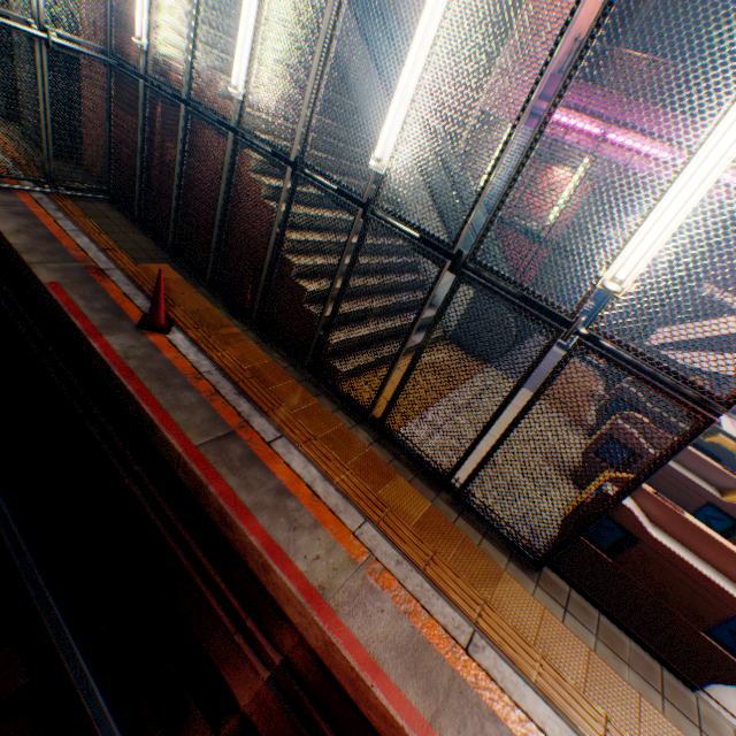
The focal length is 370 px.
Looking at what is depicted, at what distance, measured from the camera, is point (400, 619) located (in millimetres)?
3229

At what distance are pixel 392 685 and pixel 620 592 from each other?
8.91ft

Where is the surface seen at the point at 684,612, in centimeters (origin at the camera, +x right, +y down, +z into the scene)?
(309, 239, 359)

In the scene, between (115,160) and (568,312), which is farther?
(115,160)

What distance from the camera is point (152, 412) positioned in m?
3.99

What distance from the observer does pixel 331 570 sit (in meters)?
3.34

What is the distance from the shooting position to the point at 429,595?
3.49 meters

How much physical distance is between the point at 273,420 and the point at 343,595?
2107mm

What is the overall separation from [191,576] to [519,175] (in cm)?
499

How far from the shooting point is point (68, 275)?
5.34 m

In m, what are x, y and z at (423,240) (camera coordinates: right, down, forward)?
(0.62, -1.40, 4.06)

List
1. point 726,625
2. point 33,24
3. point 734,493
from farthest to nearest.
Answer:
point 33,24 > point 734,493 > point 726,625

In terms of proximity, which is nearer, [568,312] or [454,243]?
[568,312]

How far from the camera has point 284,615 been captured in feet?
10.9

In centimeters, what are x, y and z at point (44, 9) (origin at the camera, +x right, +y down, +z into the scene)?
(-518, -573, 589)

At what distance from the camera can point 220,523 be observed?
3.59 metres

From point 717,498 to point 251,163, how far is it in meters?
7.98

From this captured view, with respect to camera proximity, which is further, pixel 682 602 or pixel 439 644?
pixel 682 602

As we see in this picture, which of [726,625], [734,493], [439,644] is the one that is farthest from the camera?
[734,493]

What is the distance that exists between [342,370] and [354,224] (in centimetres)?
208

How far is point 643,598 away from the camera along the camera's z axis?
3.78m

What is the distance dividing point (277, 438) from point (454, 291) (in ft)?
8.56

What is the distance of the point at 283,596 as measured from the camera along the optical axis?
3.20 m
